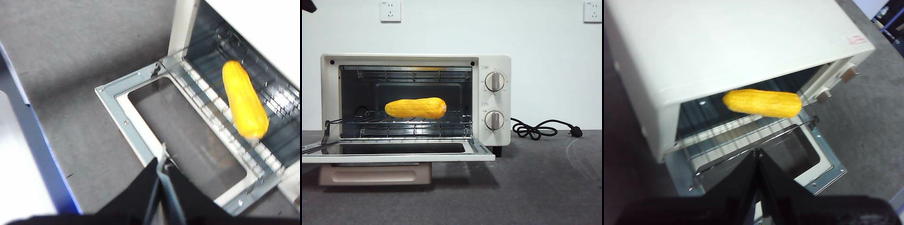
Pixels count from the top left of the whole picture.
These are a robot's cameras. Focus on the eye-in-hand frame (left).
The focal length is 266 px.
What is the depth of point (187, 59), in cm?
49.9
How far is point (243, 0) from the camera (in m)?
0.346
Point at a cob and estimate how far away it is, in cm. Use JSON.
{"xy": [244, 98], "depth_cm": 37.9}
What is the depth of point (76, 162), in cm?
42.7
